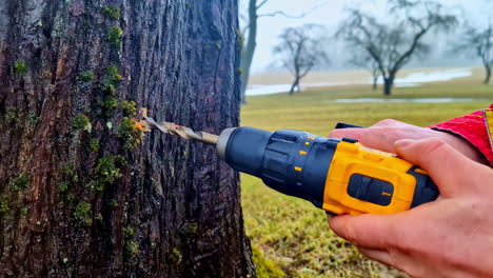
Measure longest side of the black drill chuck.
8.0 cm.
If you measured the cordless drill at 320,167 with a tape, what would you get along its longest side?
20.5 cm.
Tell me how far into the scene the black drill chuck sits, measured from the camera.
30.7 cm.
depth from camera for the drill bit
35.8 cm.
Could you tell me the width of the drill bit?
0.9 cm.
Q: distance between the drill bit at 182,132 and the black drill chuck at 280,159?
9.4 cm.
